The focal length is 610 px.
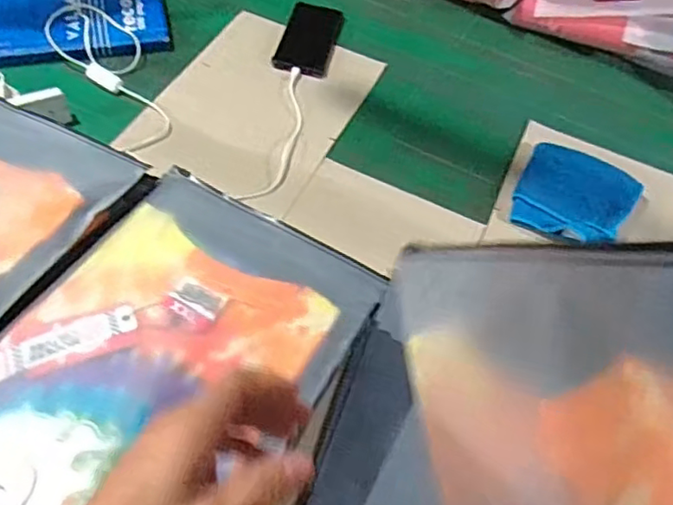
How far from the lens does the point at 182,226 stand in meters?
0.586

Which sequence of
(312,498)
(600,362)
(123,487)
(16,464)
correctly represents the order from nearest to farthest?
(600,362)
(123,487)
(16,464)
(312,498)

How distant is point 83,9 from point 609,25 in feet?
2.610

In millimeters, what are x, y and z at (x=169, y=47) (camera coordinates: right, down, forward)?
(-250, -306, 902)

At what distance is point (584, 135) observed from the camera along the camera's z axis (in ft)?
2.939

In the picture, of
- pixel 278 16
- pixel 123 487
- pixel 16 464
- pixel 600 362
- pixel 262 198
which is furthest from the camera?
pixel 278 16

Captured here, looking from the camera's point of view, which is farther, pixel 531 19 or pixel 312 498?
pixel 531 19

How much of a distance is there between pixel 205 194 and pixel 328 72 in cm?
37.9

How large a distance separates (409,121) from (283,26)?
0.914 feet

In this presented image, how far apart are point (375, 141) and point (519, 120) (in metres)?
0.217

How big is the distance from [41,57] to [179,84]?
200mm

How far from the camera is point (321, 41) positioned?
936 millimetres

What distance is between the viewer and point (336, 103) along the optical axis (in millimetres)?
884

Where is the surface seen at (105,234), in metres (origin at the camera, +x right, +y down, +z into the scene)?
(-0.220, -0.017, 0.574)

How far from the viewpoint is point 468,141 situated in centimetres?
85.4

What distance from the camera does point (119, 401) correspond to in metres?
0.470

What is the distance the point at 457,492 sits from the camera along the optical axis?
0.391 m

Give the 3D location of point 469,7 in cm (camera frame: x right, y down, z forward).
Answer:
(22.5, -41.6, 103.9)

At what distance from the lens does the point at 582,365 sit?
0.862ft

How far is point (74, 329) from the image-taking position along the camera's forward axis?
500 millimetres

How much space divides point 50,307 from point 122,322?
68 millimetres

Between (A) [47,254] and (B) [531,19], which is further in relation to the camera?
(B) [531,19]

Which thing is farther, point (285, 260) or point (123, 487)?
point (285, 260)
